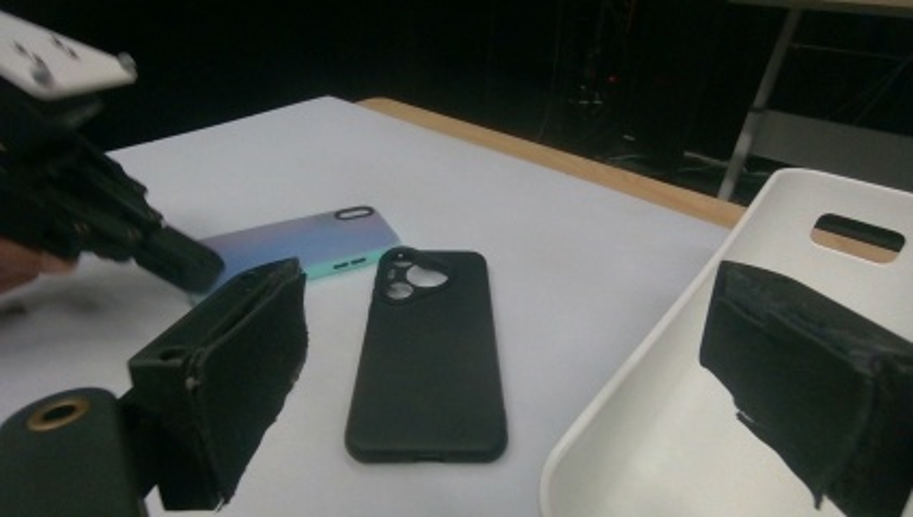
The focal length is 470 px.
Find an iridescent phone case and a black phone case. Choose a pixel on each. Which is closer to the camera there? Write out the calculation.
Iridescent phone case: at (306, 238), depth ≈ 37.0 cm
Black phone case: at (431, 356), depth ≈ 26.0 cm
Comparison: 26.0 < 37.0
Answer: black phone case
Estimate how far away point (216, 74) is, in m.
1.123
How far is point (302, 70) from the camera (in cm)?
132.6
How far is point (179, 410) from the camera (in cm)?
6.1
